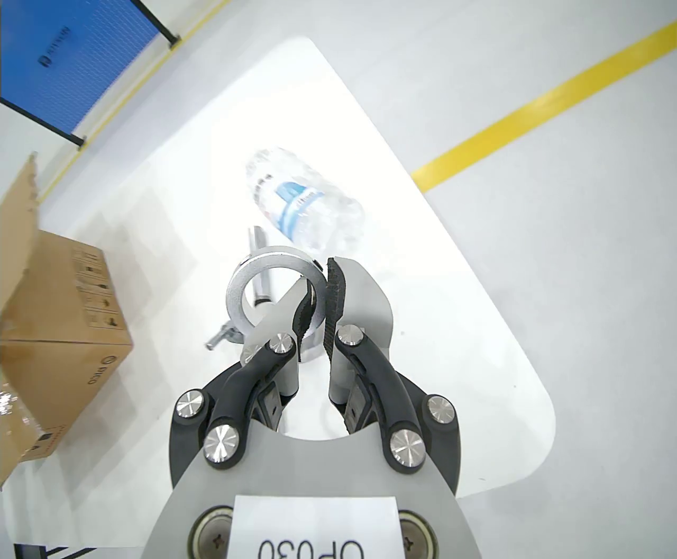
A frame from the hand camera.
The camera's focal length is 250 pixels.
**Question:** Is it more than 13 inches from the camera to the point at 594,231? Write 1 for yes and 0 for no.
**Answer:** 1

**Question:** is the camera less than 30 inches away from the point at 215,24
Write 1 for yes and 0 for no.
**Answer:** 0

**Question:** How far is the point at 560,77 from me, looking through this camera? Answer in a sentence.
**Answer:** The camera is separated from the point at 560,77 by 30.5 inches.

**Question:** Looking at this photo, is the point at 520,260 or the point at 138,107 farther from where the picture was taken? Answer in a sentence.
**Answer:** Comparing the point at 138,107 and the point at 520,260, the more distant object is the point at 138,107.

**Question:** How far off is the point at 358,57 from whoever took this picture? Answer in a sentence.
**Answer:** The point at 358,57 appears at a camera distance of 47.1 inches.

